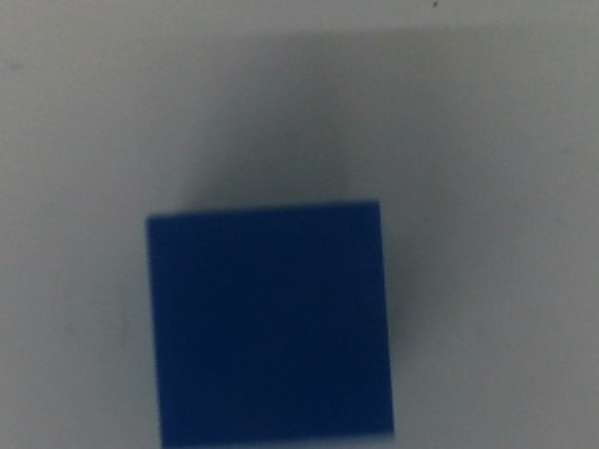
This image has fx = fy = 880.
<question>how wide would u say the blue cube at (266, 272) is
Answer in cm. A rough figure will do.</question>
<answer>5 centimetres</answer>
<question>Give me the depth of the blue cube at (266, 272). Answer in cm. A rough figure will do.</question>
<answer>19 centimetres</answer>
